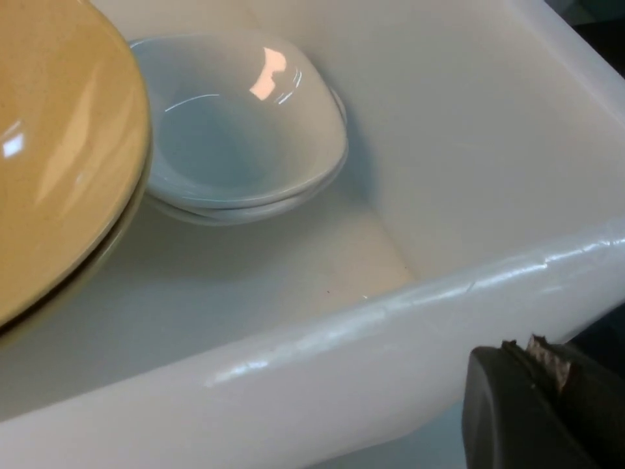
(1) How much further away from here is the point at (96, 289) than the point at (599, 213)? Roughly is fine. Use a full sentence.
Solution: The distance from the camera to the point at (96, 289) exceeds that to the point at (599, 213) by 73 millimeters.
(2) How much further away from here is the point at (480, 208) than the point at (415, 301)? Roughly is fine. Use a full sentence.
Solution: The distance from the camera to the point at (480, 208) exceeds that to the point at (415, 301) by 130 millimeters.
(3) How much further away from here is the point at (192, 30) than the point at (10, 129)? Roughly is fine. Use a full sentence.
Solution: The distance from the camera to the point at (192, 30) exceeds that to the point at (10, 129) by 133 millimeters.
